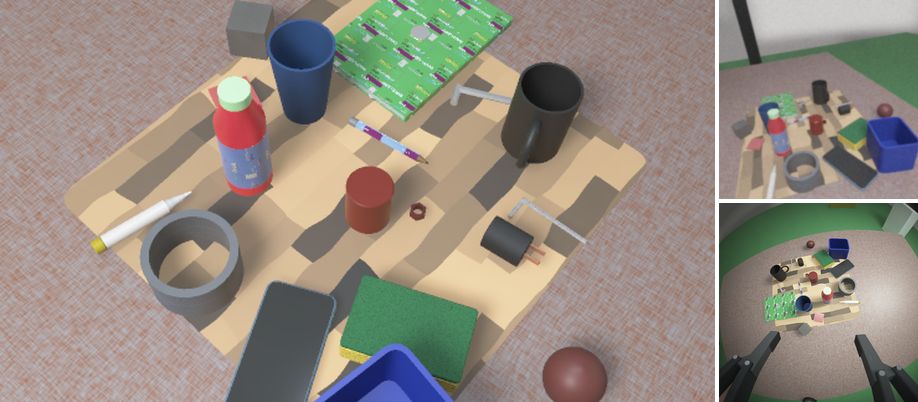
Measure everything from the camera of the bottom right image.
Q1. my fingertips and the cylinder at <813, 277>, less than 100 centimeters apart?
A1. Yes.

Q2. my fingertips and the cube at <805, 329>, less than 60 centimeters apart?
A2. Yes.

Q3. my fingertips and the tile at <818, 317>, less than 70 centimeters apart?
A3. Yes.

